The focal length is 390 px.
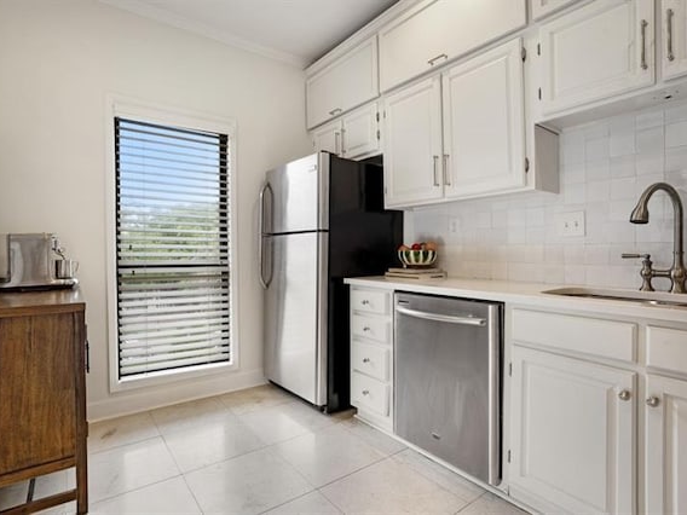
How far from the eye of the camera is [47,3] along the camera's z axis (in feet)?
7.64

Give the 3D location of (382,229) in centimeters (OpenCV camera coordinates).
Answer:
(29, -21, 287)

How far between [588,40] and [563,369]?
4.59ft

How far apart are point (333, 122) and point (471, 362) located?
2.19 meters

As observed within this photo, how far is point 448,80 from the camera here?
7.39ft

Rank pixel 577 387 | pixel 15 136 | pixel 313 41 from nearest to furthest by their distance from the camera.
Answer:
pixel 577 387, pixel 15 136, pixel 313 41

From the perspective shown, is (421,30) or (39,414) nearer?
(39,414)

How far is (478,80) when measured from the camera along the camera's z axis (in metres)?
2.10

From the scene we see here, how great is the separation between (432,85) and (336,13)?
3.30 feet

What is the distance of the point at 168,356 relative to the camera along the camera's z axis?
2794mm

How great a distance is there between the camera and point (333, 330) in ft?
8.53

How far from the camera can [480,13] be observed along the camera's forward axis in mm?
2051

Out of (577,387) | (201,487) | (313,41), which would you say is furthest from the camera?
(313,41)

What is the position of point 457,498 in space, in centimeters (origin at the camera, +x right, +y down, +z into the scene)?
(50, 106, 172)

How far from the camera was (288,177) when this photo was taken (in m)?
2.82

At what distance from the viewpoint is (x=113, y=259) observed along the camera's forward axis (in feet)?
8.31

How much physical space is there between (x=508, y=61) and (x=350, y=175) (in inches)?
44.7

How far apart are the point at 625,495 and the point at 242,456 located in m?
1.69

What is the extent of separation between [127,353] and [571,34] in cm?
314

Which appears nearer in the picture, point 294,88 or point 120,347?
point 120,347

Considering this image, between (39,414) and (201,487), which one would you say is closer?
(39,414)

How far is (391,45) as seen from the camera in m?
2.56

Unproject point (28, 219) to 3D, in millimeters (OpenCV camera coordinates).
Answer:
(-1897, -229, 2268)
